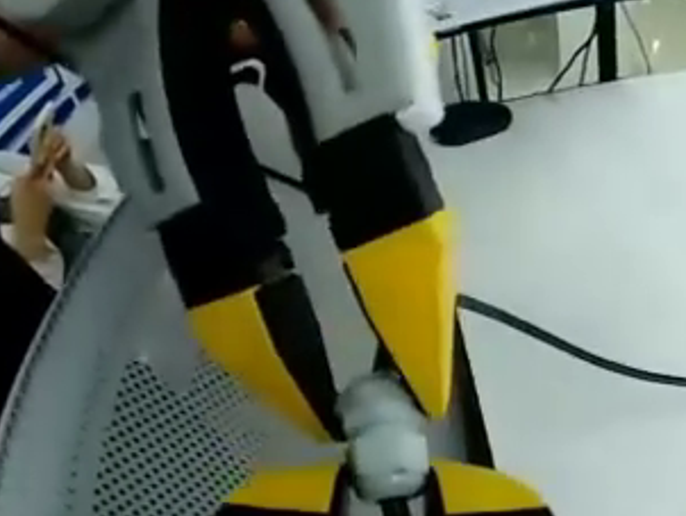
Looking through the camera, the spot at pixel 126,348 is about 0.168 meters away.
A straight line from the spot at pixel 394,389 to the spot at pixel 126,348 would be 0.113 meters long.
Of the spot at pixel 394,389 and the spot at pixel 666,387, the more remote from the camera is the spot at pixel 666,387.
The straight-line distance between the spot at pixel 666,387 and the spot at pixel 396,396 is 0.266 meters.
